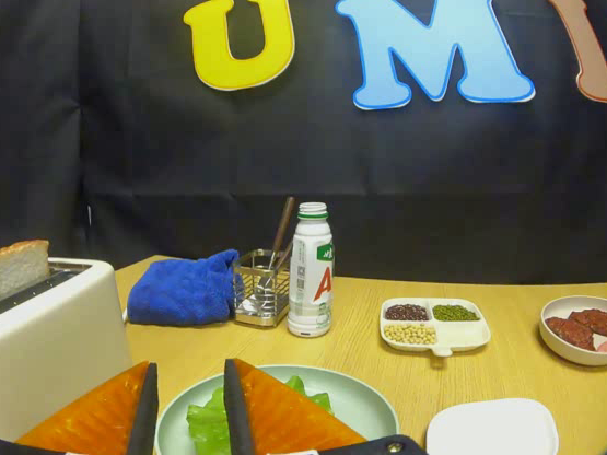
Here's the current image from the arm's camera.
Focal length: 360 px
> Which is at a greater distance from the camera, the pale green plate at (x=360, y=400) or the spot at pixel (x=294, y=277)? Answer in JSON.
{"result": "spot at pixel (x=294, y=277)"}
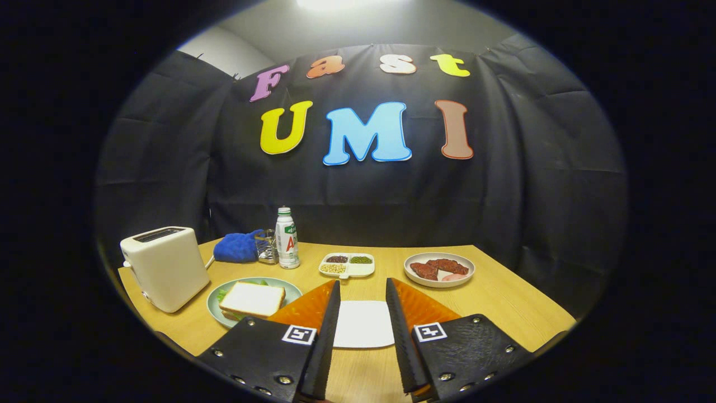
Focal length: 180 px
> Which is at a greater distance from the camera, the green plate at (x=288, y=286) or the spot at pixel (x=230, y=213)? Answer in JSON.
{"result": "spot at pixel (x=230, y=213)"}
